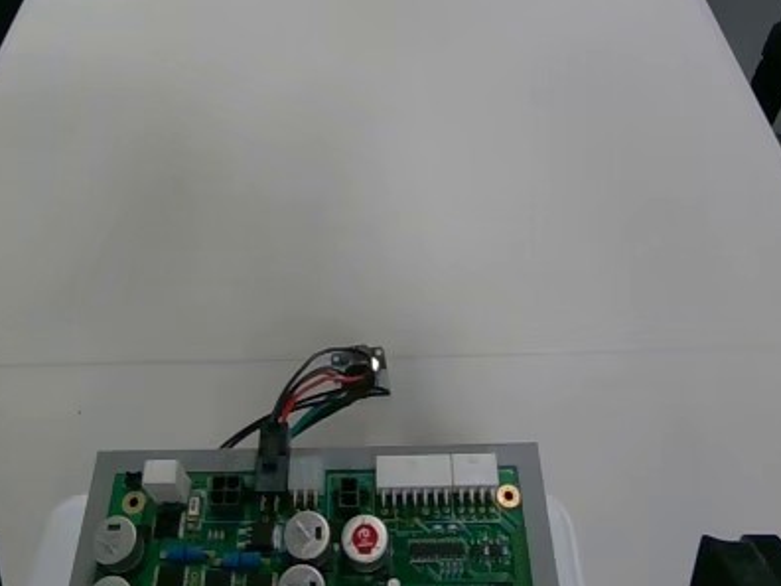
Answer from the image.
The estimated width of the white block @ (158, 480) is 20 mm.
